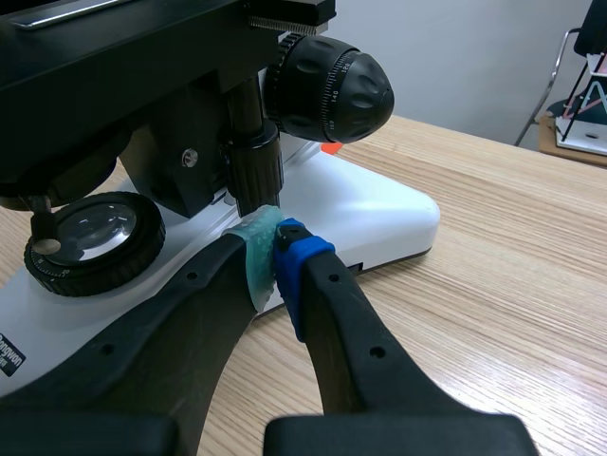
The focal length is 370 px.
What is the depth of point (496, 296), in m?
0.25
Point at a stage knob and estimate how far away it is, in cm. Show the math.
Position in the image: (253, 161)
Opposite edges: (227, 148), (279, 144)
Size in pixels = √((279 - 227)² + (148 - 144)²) = 52 px
True size ≈ 2.3 cm
Depth = focal length · true size / size in pixels = 370 · 2.3 / 52 = 16.4 cm
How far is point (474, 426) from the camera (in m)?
0.04
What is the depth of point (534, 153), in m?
0.37
